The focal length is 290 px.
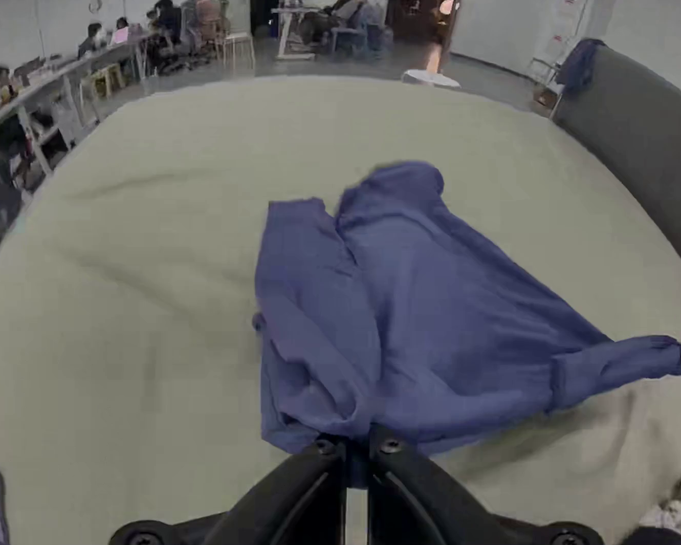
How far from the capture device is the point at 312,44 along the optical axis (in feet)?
12.29

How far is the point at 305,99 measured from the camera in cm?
79.5

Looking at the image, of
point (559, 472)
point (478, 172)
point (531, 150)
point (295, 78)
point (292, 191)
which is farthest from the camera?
point (295, 78)

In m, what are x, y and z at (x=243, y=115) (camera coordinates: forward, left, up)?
(0.690, 0.260, 0.423)

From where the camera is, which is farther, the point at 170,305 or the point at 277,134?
the point at 277,134

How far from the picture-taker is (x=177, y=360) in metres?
0.28

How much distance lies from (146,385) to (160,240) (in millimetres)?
222

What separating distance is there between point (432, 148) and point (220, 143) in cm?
48.0

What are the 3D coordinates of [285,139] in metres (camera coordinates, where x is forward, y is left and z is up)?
(0.595, 0.121, 0.292)

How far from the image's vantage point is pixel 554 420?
25.5 centimetres

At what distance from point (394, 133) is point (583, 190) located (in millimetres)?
576

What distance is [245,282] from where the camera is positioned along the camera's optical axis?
35.0 centimetres

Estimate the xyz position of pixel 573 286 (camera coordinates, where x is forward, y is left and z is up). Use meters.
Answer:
(0.396, -0.401, -0.016)

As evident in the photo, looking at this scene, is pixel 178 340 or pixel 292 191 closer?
pixel 178 340

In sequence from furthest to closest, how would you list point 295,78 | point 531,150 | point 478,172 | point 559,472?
point 295,78, point 531,150, point 478,172, point 559,472

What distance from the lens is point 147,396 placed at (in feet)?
0.81

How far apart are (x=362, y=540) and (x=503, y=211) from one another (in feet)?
1.85

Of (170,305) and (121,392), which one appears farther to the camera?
(170,305)

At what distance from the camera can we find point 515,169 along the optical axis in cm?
62.6

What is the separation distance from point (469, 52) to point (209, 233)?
26.321 feet

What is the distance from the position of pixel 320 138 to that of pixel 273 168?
0.16m

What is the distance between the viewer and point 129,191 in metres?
0.47

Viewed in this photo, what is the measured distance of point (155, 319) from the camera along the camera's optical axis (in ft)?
1.00
